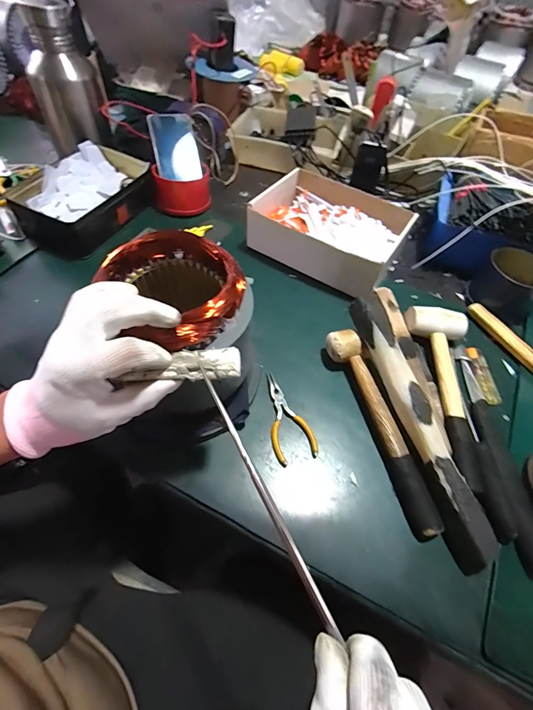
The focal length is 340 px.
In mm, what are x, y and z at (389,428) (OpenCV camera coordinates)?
(149, 89, 415)

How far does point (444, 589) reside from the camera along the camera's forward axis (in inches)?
13.60

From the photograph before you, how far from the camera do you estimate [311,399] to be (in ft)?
1.504

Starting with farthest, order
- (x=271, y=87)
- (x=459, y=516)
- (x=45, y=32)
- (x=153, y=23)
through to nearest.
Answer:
(x=271, y=87)
(x=153, y=23)
(x=45, y=32)
(x=459, y=516)

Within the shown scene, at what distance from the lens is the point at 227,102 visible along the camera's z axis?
2.635ft

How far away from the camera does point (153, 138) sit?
0.652 metres

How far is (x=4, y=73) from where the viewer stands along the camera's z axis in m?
0.904

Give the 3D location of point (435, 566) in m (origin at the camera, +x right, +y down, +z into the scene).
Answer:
(0.177, 0.221, 0.358)

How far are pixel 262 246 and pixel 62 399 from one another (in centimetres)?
43.8

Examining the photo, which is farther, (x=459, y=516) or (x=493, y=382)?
(x=493, y=382)

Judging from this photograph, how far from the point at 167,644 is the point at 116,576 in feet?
0.390

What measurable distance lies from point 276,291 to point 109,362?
1.262 feet

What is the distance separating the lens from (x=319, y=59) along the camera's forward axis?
1129 millimetres

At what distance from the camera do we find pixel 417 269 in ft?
2.059

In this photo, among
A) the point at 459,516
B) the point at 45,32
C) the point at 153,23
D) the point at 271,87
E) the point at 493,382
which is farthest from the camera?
the point at 271,87

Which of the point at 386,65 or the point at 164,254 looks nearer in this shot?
the point at 164,254

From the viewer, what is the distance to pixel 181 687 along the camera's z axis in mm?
425

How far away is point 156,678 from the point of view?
17.04 inches

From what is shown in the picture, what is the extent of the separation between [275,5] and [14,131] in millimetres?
1033

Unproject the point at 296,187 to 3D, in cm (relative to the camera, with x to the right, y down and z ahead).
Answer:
(5.8, -32.9, 67.2)

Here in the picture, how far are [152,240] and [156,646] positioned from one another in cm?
51.7

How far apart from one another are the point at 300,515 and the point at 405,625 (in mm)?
136

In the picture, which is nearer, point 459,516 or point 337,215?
point 459,516
